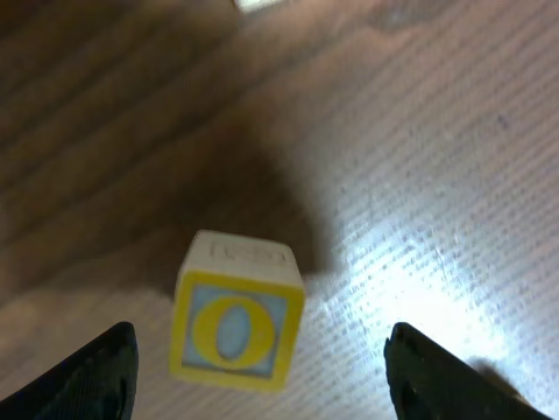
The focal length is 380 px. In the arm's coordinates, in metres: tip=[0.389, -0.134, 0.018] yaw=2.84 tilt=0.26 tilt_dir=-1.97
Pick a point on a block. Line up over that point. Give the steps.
Block: pixel (239, 286)
Going straight down, the gripper lands at: (254, 344)
Offset right in the picture ~ -0.003 m
Offset up in the picture ~ 0.018 m
Picture right, in the arm's axes = (cos(yaw), sin(yaw)) = (cos(2.84), sin(2.84)) = (-0.955, 0.297)
Picture up, in the arm's axes = (-sin(yaw), cos(yaw)) = (-0.297, -0.955)
Move = offset right * picture right + offset up * picture up = -0.003 * (-0.955, 0.297) + 0.018 * (-0.297, -0.955) = (-0.002, -0.018) m
Goal = tip + move = (0.389, -0.134) + (-0.002, -0.018) = (0.387, -0.152) m
Distance to move = sqrt((-0.002)**2 + (-0.018)**2) = 0.018 m
Lined up to begin with (within 0.02 m)? 0.018 < 0.02, so yes
